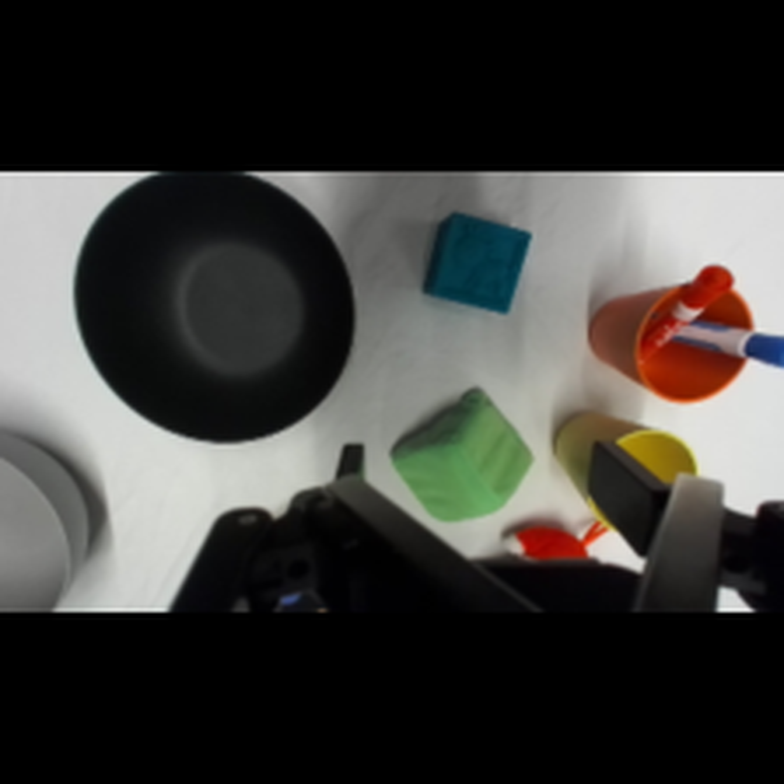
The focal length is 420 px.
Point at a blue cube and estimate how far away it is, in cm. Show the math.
Pixel: (474, 264)
Edge pixels: (467, 301), (489, 220)
Apparent size = sqrt((489 - 467)**2 + (301 - 220)**2) = 84 px
Actual size ~ 5.4 cm
Distance from the camera = focal length * actual size / apparent size = 420 * 5.4 / 84 = 27.0 cm
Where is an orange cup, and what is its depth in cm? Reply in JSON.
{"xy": [677, 372], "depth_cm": 31.0}
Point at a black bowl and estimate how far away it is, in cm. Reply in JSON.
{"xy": [218, 309], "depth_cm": 33.1}
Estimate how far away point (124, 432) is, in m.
0.35
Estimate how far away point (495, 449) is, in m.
0.34
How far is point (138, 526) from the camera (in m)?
0.36
